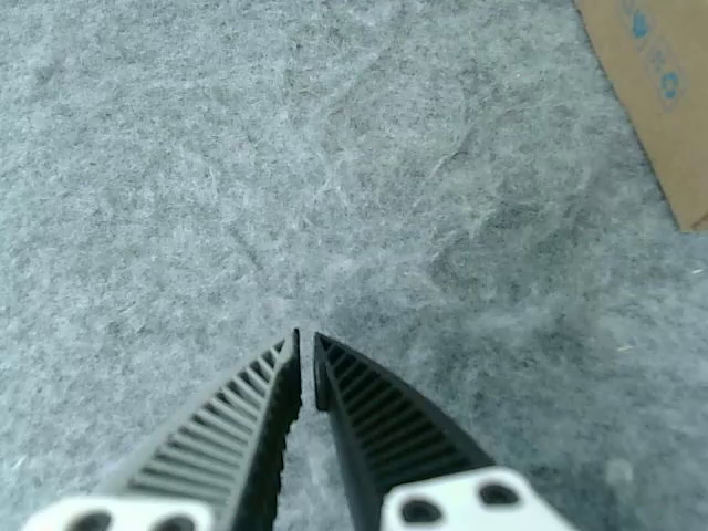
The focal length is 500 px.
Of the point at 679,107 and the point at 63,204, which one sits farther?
the point at 63,204

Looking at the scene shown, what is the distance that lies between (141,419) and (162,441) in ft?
0.288

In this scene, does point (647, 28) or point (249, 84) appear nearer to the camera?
point (647, 28)

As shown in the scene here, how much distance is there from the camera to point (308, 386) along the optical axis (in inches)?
6.30

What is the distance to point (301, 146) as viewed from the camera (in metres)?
0.191

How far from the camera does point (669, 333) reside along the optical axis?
0.152 metres

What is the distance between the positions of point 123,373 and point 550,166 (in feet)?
0.535

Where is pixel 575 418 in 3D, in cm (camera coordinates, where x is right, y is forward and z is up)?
(6.6, 14.7, -4.4)

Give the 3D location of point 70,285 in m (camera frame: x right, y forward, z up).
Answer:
(-0.103, 0.183, -0.007)

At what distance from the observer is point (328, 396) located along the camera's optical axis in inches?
4.41

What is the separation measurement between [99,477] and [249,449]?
104 mm

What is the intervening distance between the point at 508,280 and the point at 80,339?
14.8 cm

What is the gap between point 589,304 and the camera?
0.157m

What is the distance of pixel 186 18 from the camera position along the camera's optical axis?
222mm

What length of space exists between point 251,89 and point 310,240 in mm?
73

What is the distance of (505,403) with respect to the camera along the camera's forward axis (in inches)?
5.95

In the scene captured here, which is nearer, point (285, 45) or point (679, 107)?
point (679, 107)

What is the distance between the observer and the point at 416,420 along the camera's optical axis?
9.2cm

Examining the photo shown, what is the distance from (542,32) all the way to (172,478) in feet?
0.653

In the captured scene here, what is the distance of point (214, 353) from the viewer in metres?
0.168

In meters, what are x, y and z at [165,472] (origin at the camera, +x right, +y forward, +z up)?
(-0.030, 0.080, -0.033)
